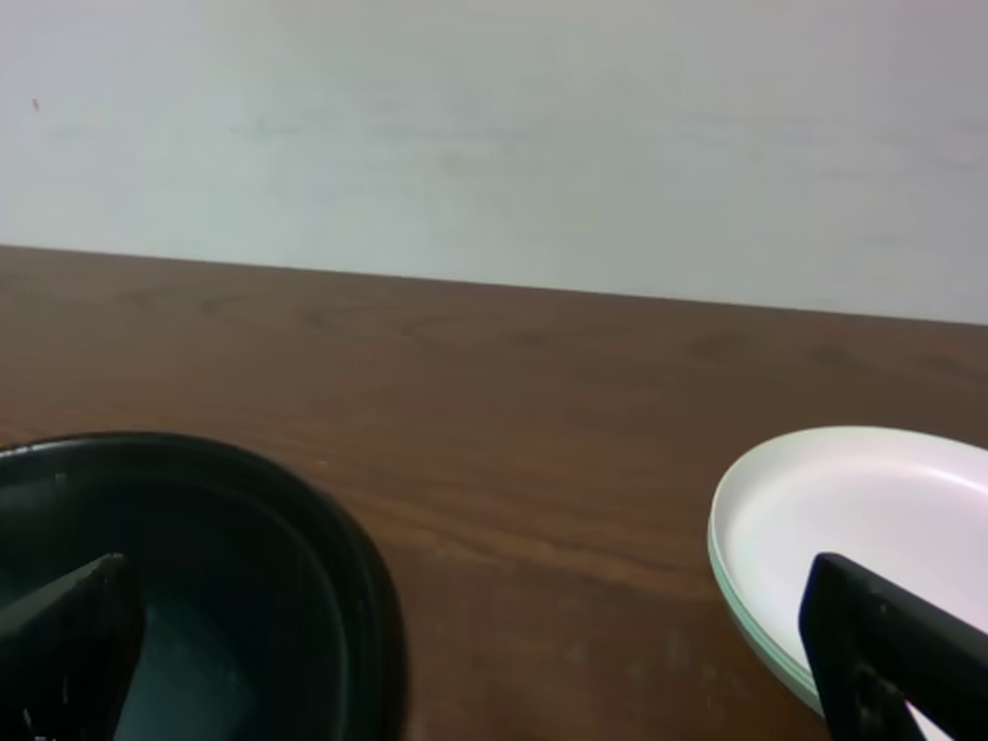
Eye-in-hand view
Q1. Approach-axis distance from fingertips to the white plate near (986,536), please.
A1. 18.0 centimetres

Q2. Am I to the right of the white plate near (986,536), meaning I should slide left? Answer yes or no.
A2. no

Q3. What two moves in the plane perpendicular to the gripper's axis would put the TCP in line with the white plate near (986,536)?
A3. right 24.6 centimetres, then down 13.0 centimetres

